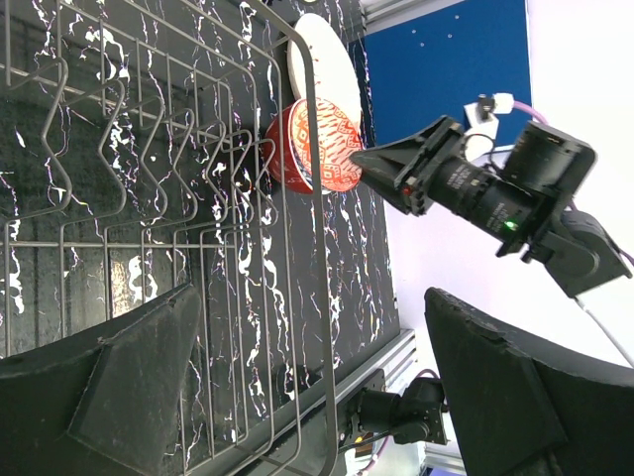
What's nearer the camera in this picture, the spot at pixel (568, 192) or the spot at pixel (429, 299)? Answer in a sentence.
Depth-wise, of the spot at pixel (568, 192) and the spot at pixel (429, 299), the nearer is the spot at pixel (429, 299).

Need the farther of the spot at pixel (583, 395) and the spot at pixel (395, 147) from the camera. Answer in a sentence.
Between the spot at pixel (583, 395) and the spot at pixel (395, 147), the greater distance from the camera belongs to the spot at pixel (395, 147).

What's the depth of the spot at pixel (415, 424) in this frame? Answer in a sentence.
From the viewpoint of this photo, the spot at pixel (415, 424) is 53.3cm away.

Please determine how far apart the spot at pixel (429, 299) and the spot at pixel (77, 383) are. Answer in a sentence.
Measured in 3D, the distance from the spot at pixel (429, 299) to the spot at pixel (77, 383) is 11.0cm.

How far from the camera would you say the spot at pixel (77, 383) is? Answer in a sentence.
Relative to the camera, the spot at pixel (77, 383) sits at a depth of 7.0cm.

